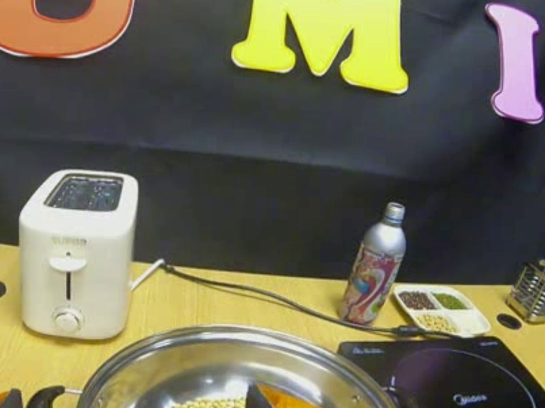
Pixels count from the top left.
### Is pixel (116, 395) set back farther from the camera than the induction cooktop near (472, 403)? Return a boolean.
False

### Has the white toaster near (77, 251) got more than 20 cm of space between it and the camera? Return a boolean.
True

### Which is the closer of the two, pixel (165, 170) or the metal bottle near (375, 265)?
The metal bottle near (375, 265)

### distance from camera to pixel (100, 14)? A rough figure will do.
59 cm

